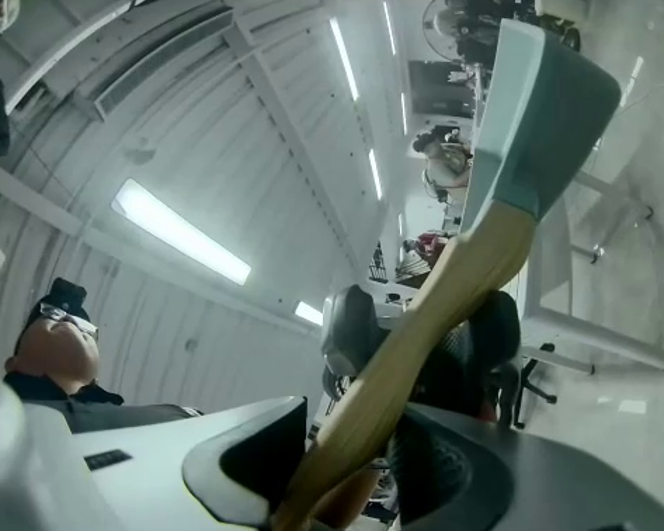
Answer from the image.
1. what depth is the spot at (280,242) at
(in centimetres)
about 277.2 cm
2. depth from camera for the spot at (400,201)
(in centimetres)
about 548.9 cm
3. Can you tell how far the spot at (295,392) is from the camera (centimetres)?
about 369.3 cm
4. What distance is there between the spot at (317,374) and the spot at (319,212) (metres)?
about 3.478 m
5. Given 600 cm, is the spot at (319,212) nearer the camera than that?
yes
